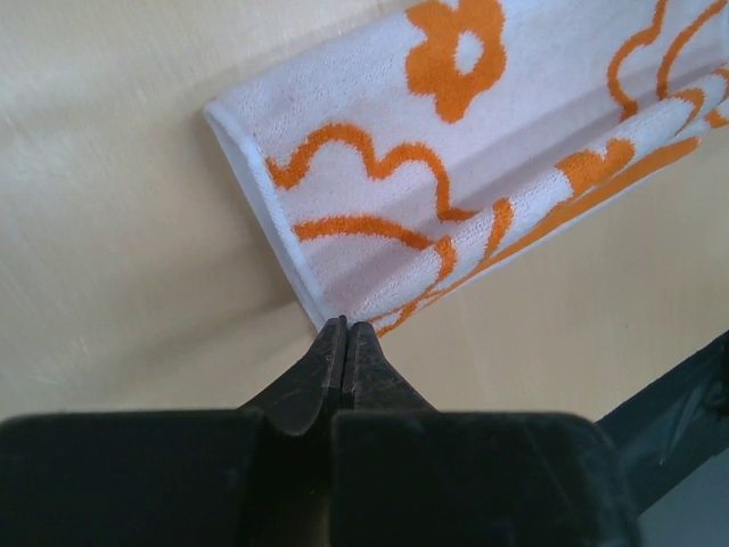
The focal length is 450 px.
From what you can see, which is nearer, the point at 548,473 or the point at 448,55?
the point at 548,473

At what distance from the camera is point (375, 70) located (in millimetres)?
164

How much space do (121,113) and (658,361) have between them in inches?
14.26

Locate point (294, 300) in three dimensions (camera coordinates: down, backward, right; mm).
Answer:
(9, -192, -32)

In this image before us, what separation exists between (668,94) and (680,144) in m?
0.033

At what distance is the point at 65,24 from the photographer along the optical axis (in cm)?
13.6

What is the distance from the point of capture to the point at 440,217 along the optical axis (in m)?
0.190

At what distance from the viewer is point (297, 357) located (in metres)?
0.201

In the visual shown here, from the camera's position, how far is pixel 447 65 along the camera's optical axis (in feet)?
0.575

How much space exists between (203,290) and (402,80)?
0.112m

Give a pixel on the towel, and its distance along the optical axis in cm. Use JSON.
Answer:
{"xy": [456, 149], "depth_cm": 18.7}

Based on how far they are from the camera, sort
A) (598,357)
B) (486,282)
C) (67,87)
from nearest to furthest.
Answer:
(67,87) < (486,282) < (598,357)

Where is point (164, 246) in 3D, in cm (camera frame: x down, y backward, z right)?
(-1.2, -16.5, -7.6)

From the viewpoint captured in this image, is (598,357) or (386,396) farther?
(598,357)

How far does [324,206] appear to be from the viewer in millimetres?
170

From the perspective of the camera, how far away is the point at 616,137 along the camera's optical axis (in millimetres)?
188

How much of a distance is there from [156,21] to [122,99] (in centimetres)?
2.8

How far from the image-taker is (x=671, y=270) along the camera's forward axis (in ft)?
0.979
